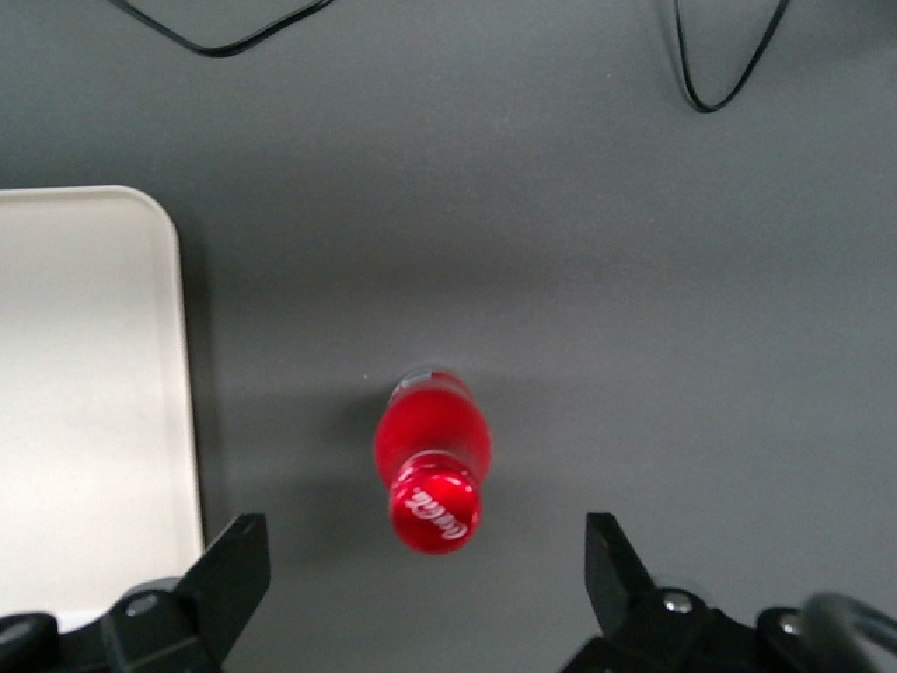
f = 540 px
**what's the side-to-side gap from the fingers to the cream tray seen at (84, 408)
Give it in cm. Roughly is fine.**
Something like 22 cm left.

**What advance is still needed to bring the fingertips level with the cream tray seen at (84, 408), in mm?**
Looks like 169 mm.

